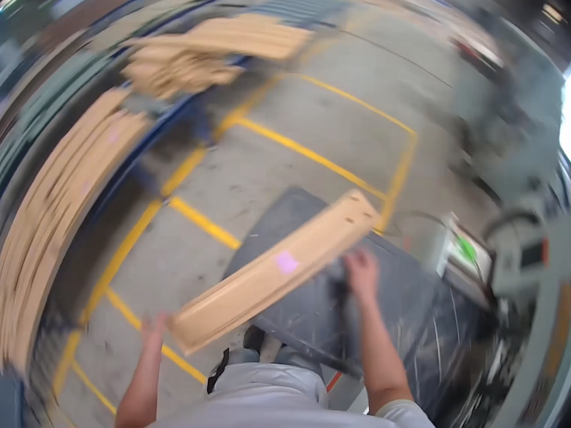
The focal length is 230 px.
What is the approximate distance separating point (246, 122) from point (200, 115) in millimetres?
355

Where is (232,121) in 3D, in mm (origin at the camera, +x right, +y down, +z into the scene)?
(-387, -686, 1598)

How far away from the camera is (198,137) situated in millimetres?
1550

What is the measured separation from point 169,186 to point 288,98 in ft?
3.530

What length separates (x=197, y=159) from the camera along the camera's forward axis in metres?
1.569

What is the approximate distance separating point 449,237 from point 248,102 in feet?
5.068

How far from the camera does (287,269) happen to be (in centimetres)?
53.7

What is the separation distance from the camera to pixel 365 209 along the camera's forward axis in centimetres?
63.9

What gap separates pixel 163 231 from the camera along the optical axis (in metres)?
1.358

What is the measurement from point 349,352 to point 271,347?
2.555 feet

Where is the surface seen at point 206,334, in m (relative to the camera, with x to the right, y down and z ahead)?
(-0.187, 0.290, 0.481)

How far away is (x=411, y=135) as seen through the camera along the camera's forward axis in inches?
59.72

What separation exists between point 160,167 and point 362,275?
157.0 cm

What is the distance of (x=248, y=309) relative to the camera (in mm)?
507

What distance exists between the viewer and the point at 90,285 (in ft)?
4.132

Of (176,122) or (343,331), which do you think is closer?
(343,331)

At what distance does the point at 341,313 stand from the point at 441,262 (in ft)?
1.247

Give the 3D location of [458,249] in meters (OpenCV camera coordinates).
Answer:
(0.608, 0.124, 0.644)

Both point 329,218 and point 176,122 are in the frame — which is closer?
point 329,218

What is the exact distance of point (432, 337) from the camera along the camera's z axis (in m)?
0.544
